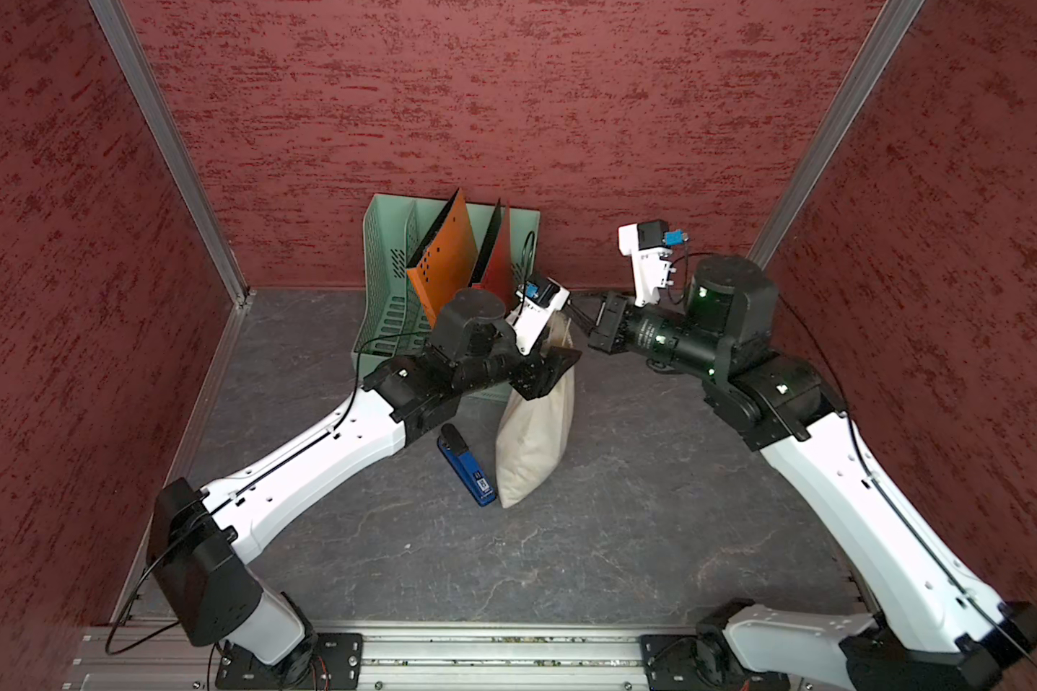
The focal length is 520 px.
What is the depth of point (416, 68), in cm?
86.7
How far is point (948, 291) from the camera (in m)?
0.73
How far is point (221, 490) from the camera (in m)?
0.44
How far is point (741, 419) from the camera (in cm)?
46.0
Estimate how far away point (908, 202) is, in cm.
79.6
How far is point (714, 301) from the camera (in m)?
0.47
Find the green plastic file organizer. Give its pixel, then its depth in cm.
(394, 229), 105.0 cm
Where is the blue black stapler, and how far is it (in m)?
(464, 463), 0.913 m
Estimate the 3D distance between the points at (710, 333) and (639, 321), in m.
0.08
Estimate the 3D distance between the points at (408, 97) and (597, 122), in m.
0.34
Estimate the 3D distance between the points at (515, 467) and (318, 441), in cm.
43.1
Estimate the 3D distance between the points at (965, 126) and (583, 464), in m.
0.74
